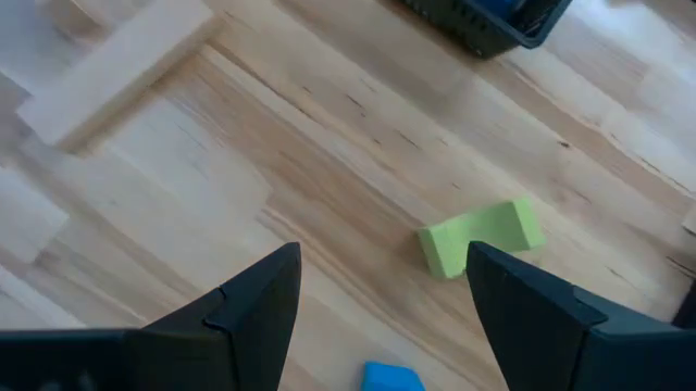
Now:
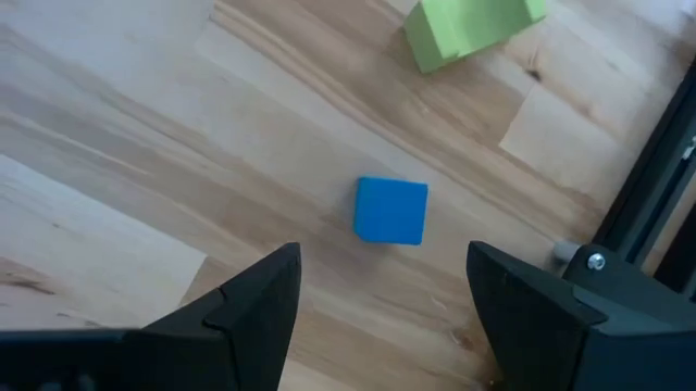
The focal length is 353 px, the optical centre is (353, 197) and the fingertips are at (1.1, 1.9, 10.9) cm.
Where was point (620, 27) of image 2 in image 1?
[625, 242]
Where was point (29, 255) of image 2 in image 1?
out of view
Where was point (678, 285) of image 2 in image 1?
out of view
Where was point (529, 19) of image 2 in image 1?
[527, 245]
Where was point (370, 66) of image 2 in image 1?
[383, 263]
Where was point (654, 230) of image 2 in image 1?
out of view
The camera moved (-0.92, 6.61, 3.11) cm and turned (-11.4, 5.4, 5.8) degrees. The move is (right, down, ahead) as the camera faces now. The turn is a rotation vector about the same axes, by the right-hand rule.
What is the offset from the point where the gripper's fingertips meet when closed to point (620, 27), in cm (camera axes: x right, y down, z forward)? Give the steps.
Match in image 1: (625, 242)
Lens distortion: small
Without the rotation = (625, 242) rotated by (11.4, -5.4, -5.8) degrees = (575, 147)
Disparity in y = 147 − 27 = 120 px
Pixels from centre = 147 − 197 = -50 px
Depth = (focal length × move down − pixels from centre × move ahead) ÷ disparity = (353 × 6.61 − (-50) × 3.11) ÷ 120 = (2333.33 − (-155.5)) ÷ 120 = 2488.83 ÷ 120 = 20.7 cm
Right of the camera ≈ 15.8 cm
Down from the camera ≈ -10.1 cm
From the fingertips = (right, down, depth) − fingertips = (15.8, -10.1, 20.7) − (1.1, 1.9, 10.9) = (14.7, -12.0, 9.8) cm
Is that point where the fingertips would close? no
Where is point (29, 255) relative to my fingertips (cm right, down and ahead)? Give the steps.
Match in image 1: out of view, so can't triangulate
Depth by eye ≈ 17.2 cm
Right of the camera ≈ -16.0 cm
Down from the camera ≈ 2.9 cm
From the fingertips = (right, down, depth) − fingertips = (-16.0, 2.9, 17.2) − (1.1, 1.9, 10.9) = (-17.1, 1.0, 6.3) cm
Is that point where the fingertips would close? no
